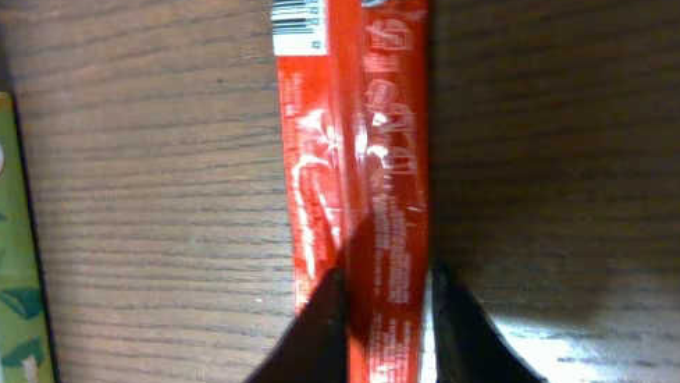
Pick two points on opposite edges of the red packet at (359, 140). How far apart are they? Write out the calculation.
True size ≈ 2.9 cm
Edge pixels: (284, 140), (426, 140)
Apparent size = 426 - 284 = 142 px
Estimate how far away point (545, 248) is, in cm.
9.0
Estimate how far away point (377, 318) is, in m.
0.09
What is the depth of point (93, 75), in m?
0.12
